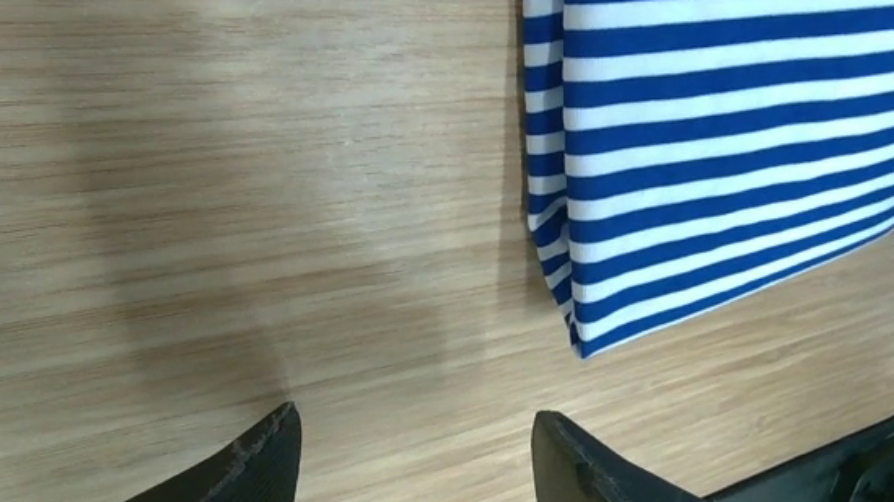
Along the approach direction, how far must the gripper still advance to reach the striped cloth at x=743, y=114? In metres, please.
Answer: 0.059 m.
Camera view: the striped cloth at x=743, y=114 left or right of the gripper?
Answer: Right.
